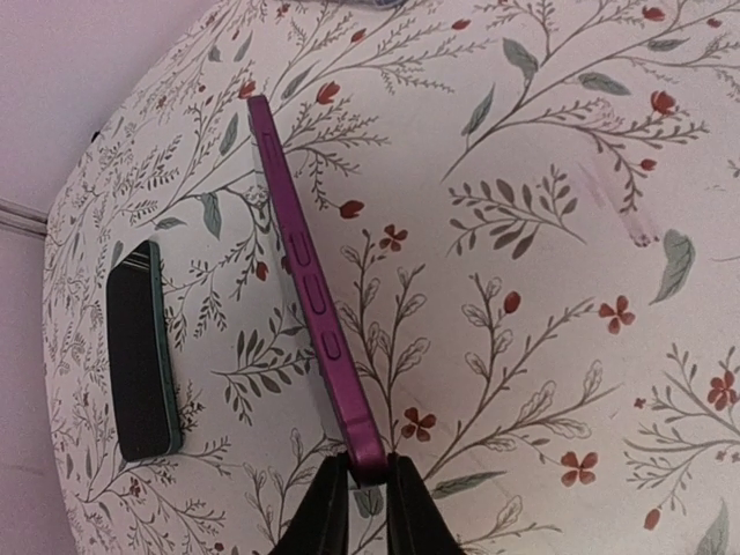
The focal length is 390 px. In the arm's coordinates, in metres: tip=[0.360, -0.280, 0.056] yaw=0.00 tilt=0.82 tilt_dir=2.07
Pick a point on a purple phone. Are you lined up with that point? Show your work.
Purple phone: pixel (348, 398)
Going straight down, the gripper lands at: (367, 472)
Gap right in the picture ≈ 0.001 m
Gap up in the picture ≈ 0.020 m
Picture right, in the arm's axes = (cos(yaw), sin(yaw)) = (cos(0.00), sin(0.00)) = (1.000, 0.000)
Picture up, in the arm's axes = (-sin(yaw), cos(yaw)) = (0.000, 1.000)
Move = gap right * picture right + gap up * picture up = 0.001 * (1.000, 0.000) + 0.020 * (0.000, 1.000) = (0.001, 0.020) m
New position = tip + move = (0.360, -0.280) + (0.001, 0.020) = (0.361, -0.260) m
Distance to move = sqrt(0.001^2 + 0.020^2) = 0.02002 m
Lined up (within 0.02 m)? 0.02002 >= 0.02, so no
